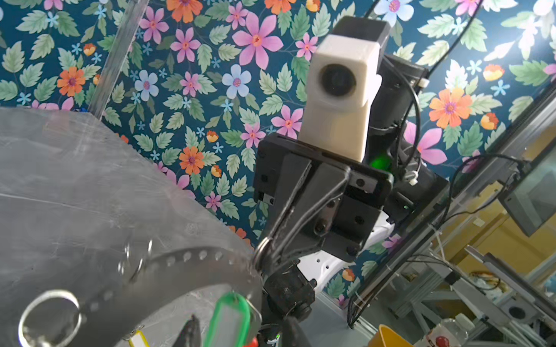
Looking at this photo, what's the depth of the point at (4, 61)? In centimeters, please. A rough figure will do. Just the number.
52
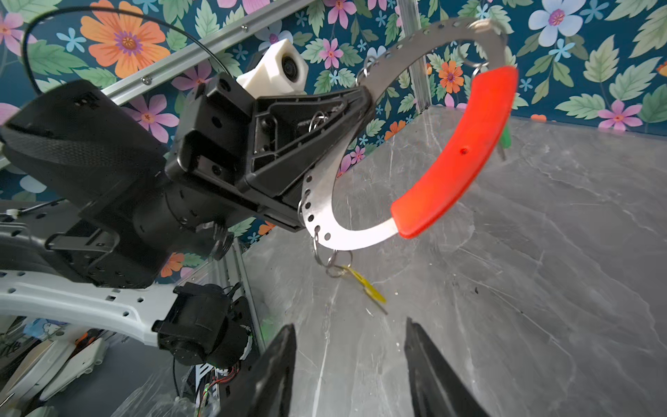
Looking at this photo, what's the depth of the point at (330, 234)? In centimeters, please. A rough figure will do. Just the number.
12
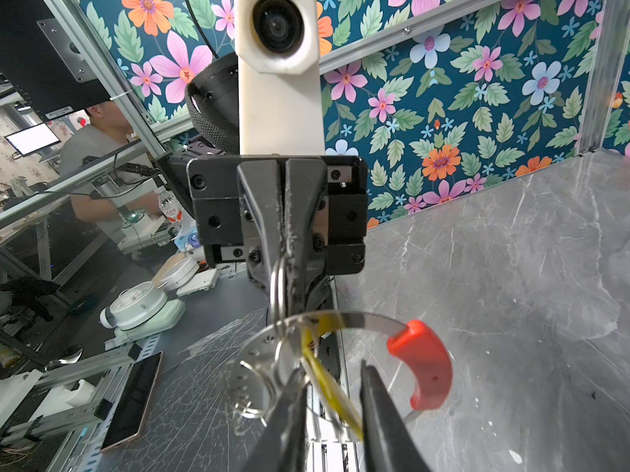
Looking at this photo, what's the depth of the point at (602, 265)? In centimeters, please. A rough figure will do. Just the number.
41
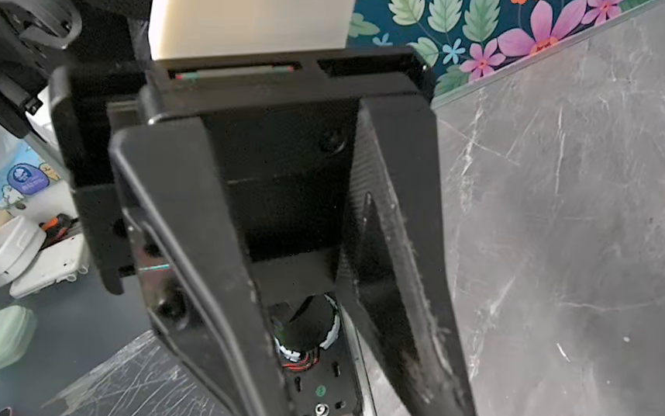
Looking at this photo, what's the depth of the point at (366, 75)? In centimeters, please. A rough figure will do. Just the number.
14
